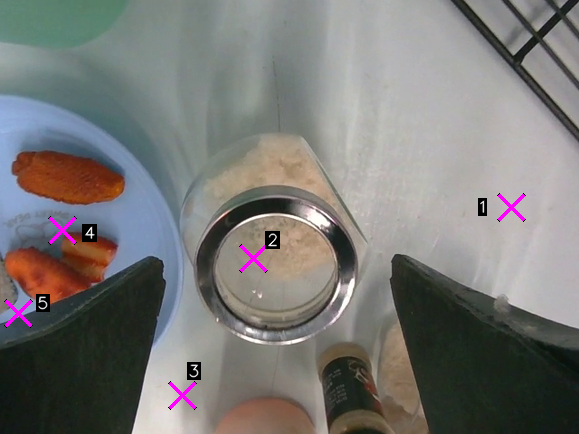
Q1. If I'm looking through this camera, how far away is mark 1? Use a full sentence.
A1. The camera's distance to mark 1 comes out to 26.4 cm.

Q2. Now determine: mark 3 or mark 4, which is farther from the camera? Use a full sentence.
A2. Comparing mark 3 with mark 4, the object at greater depth is mark 3.

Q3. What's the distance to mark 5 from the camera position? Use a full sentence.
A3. Relative to the camera, mark 5 sits at a depth of 27.4 cm.

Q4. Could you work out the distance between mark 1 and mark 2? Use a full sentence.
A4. The estimated distance from mark 2 to mark 1 is 19.3 cm.

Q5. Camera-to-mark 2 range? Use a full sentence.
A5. Looking through the camera, mark 2 is about 16.4 cm away.

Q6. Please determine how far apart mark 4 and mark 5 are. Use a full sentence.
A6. Between mark 4 and mark 5, the distance is 7.7 cm.

